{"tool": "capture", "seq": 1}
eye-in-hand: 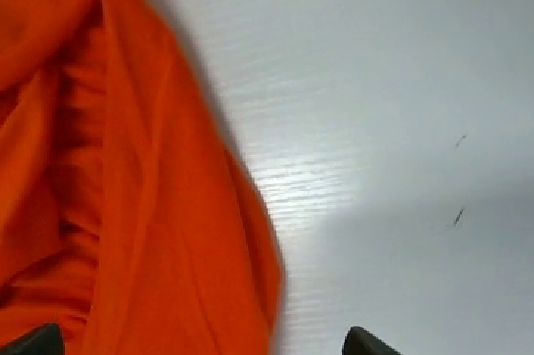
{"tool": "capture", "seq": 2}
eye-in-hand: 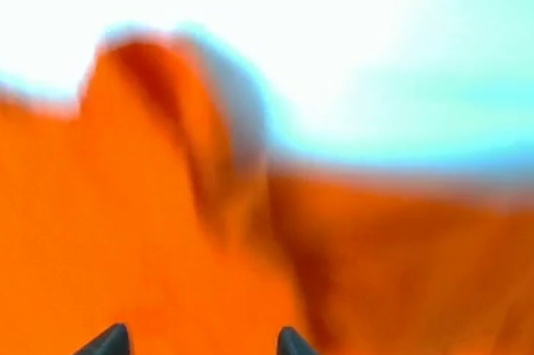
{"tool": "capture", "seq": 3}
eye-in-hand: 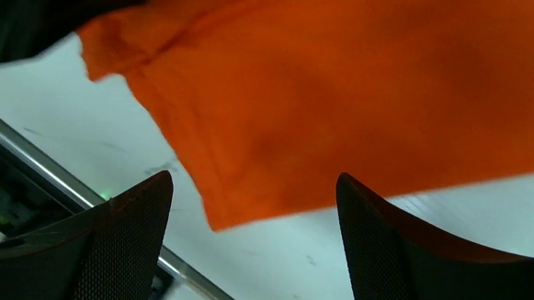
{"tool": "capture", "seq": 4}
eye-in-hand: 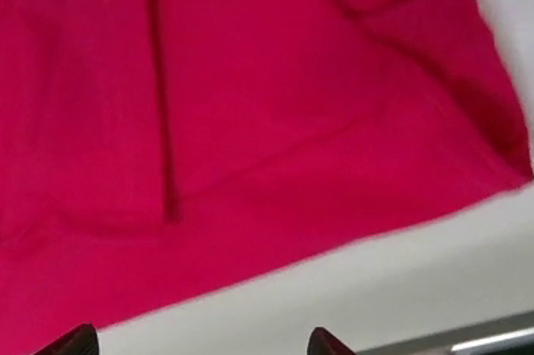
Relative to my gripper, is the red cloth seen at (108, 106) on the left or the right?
Left
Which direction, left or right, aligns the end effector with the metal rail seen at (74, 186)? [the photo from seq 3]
Left
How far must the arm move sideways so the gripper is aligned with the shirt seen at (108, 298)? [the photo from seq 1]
Left 6.1 centimeters
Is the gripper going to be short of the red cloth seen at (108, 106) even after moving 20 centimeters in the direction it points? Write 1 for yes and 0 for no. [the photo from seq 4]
0
